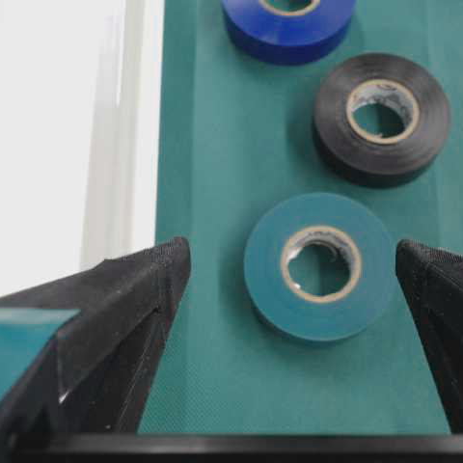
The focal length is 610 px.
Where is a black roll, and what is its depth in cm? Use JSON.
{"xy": [369, 159], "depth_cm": 30.3}
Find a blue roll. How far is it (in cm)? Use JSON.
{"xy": [280, 38], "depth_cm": 32.5}
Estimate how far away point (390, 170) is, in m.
0.302
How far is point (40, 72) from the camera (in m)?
0.329
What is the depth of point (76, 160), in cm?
31.3
